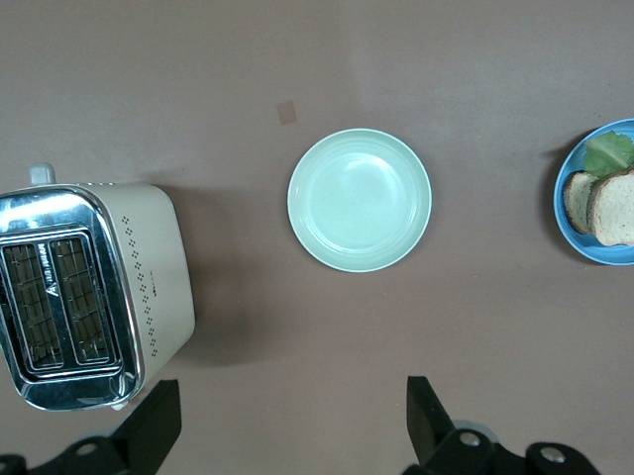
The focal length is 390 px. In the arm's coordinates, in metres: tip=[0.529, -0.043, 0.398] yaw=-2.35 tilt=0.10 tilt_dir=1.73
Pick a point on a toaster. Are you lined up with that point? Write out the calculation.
Toaster: pixel (97, 306)
Spot straight below the gripper: (328, 239)
Offset right in the image ≈ -0.240 m
Offset up in the image ≈ -0.042 m
Image right, in the arm's axes = (cos(yaw), sin(yaw)) = (cos(-2.35), sin(-2.35)) = (-0.703, -0.711)
Image up, in the arm's axes = (-sin(yaw), cos(yaw)) = (0.711, -0.703)
Move = offset right × image right + offset up × image up = -0.240 × (-0.703, -0.711) + (-0.042) × (0.711, -0.703) = (0.139, 0.200) m
Goal = tip + move = (0.529, -0.043) + (0.139, 0.200) = (0.668, 0.157) m
Distance to move = √(0.139² + 0.200²) = 0.244 m
Lined up (within 0.02 m)? 0.244 ≥ 0.02, so no
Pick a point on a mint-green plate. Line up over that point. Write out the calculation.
Mint-green plate: pixel (360, 190)
Spot straight below the gripper: (328, 239)
Offset right in the image ≈ 0.046 m
Offset up in the image ≈ 0.069 m
Image right, in the arm's axes = (cos(yaw), sin(yaw)) = (cos(-2.35), sin(-2.35)) = (-0.703, -0.711)
Image up, in the arm's axes = (-sin(yaw), cos(yaw)) = (0.711, -0.703)
Move = offset right × image right + offset up × image up = 0.046 × (-0.703, -0.711) + 0.069 × (0.711, -0.703) = (0.017, -0.081) m
Goal = tip + move = (0.529, -0.043) + (0.017, -0.081) = (0.546, -0.124) m
Distance to move = √(0.017² + (-0.081)²) = 0.083 m
Already lined up (within 0.02 m)? 0.083 ≥ 0.02, so no
